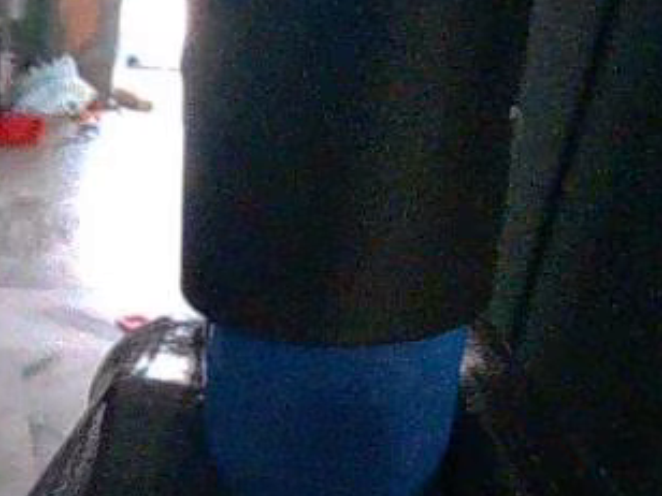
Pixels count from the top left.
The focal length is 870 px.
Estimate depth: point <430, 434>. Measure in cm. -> 6.8 cm or so.
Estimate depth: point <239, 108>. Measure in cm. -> 6.2 cm or so.
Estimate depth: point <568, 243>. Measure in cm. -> 81.7 cm or so.
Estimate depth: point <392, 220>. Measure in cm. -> 6.2 cm or so.
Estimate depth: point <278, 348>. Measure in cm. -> 6.4 cm or so.
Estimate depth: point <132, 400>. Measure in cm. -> 7.3 cm or so.
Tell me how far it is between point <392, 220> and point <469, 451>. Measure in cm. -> About 2.1 cm, straight-line.
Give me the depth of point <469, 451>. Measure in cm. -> 7.0 cm.
